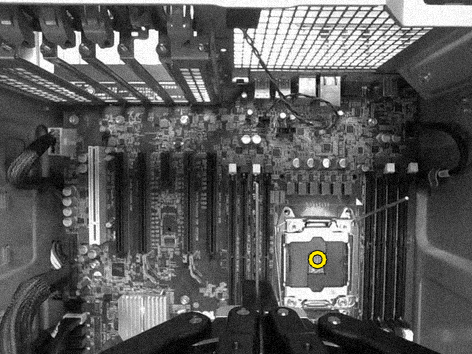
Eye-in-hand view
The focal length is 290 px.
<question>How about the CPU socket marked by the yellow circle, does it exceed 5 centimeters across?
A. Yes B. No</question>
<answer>A. Yes</answer>
